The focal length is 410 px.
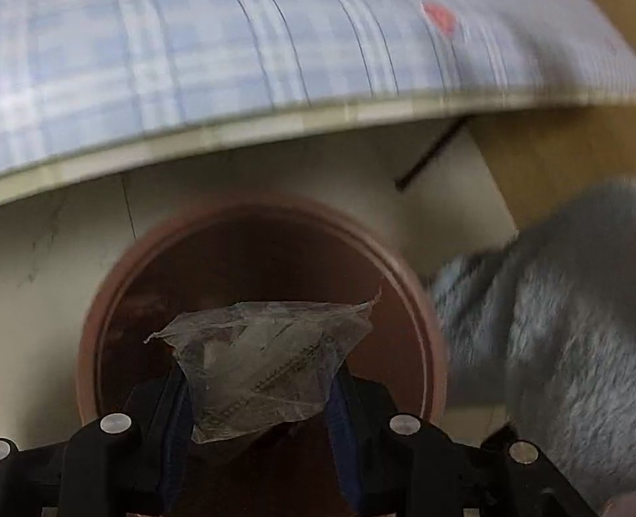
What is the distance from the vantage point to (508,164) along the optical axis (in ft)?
2.789

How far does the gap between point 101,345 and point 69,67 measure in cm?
17.5

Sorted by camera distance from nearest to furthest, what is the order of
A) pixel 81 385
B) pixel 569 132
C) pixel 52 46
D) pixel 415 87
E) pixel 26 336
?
pixel 52 46 → pixel 415 87 → pixel 81 385 → pixel 26 336 → pixel 569 132

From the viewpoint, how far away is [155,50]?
0.128m

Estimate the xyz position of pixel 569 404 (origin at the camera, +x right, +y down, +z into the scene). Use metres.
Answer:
(0.160, 0.091, 0.209)

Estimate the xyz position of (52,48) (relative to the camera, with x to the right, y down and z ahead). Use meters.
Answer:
(-0.093, -0.076, 0.110)

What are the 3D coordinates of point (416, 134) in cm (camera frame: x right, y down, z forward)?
(22.2, -26.6, 85.2)

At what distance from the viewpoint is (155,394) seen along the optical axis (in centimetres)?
8.6

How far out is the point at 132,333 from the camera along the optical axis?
0.930 feet

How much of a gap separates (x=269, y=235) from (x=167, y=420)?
0.844 ft

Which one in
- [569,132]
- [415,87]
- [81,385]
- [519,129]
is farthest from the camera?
[519,129]

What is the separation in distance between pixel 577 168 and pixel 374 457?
2.764 ft

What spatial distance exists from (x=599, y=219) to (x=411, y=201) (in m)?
0.535

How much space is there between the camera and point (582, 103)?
29.9 cm

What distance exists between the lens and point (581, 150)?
0.677 m

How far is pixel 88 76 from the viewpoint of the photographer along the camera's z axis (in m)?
0.117

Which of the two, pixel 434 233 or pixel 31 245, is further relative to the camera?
pixel 434 233

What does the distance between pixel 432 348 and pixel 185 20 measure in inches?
10.63

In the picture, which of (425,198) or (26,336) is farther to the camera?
(425,198)

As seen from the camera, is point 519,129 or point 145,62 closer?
point 145,62

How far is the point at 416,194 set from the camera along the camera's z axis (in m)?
0.794

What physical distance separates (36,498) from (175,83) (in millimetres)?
137

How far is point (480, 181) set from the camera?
882mm
